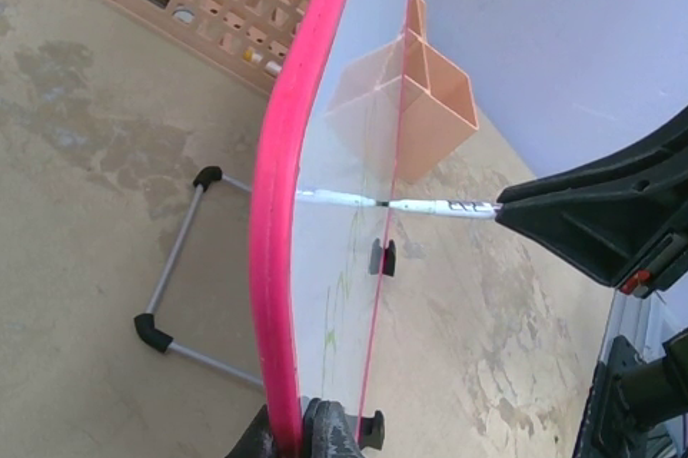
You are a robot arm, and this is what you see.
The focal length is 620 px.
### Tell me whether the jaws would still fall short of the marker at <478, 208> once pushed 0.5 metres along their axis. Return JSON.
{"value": false}

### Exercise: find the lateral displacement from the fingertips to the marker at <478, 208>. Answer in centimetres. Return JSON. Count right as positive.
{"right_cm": 9.6}

